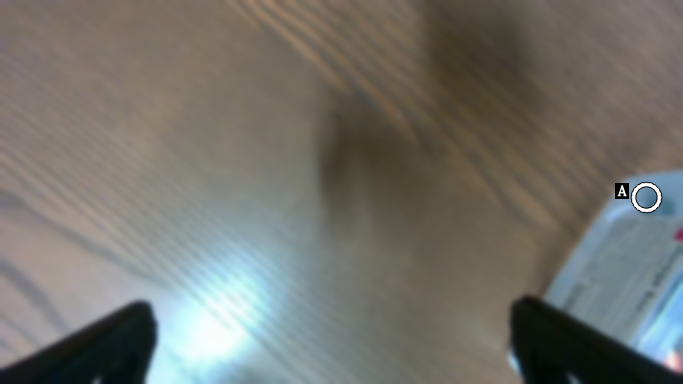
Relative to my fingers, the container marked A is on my right.
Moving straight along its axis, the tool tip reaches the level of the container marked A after 5.0 inches.
